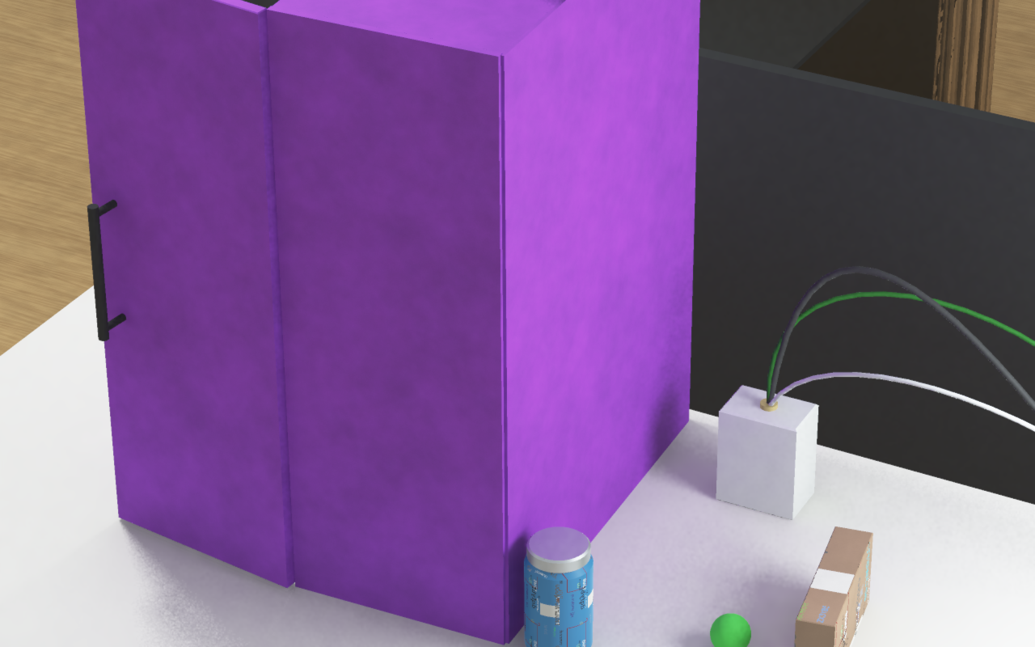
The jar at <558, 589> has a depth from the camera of 3.00 m.
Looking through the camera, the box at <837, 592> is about 3.01 m away.
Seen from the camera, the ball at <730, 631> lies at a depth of 3.04 m.
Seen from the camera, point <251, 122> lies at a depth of 2.90 m.
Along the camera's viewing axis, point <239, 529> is 3.16 m out.
